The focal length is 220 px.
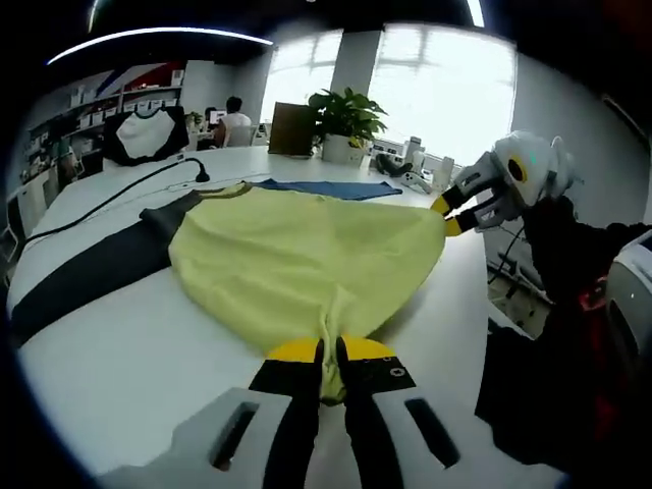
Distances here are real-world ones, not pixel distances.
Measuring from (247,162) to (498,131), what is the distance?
7.623ft

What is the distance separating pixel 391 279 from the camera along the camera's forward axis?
6.90 inches

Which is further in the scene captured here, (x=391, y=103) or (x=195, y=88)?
(x=195, y=88)

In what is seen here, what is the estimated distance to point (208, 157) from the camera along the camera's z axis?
0.700 m

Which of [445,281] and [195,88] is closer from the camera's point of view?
[445,281]

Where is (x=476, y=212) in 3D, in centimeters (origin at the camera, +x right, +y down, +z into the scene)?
(16.2, -3.3, 20.2)

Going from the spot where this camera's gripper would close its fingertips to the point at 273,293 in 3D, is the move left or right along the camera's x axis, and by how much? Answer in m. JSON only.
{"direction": "left", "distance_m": 0.046}

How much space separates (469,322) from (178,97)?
210.61 inches

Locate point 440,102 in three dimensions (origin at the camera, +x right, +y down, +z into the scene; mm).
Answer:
(1187, -1538, 1776)

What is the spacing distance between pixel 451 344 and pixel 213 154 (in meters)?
0.992

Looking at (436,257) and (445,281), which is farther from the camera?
(445,281)

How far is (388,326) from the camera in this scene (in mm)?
175

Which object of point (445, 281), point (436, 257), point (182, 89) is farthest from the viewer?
point (182, 89)

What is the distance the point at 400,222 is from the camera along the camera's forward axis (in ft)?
0.730

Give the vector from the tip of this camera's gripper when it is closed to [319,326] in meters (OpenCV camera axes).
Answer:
(-0.006, 0.005, 0.007)

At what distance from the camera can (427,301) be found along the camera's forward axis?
213mm

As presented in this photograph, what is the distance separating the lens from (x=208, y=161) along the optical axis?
2.074 ft

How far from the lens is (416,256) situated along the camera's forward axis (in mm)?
189

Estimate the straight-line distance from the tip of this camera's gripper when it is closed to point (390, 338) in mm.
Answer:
71

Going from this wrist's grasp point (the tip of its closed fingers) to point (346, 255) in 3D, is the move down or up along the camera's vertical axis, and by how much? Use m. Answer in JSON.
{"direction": "up", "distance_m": 0.036}

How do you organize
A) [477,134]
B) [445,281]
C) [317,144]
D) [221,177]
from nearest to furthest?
[445,281], [221,177], [317,144], [477,134]

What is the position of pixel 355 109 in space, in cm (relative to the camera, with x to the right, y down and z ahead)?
(9.4, -56.7, 79.2)

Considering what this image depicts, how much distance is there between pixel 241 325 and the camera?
14.0 centimetres

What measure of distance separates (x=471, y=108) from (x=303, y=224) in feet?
7.958

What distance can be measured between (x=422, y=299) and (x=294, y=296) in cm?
13.9

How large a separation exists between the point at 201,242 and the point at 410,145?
1089 millimetres

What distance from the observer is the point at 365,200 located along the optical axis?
1.630ft
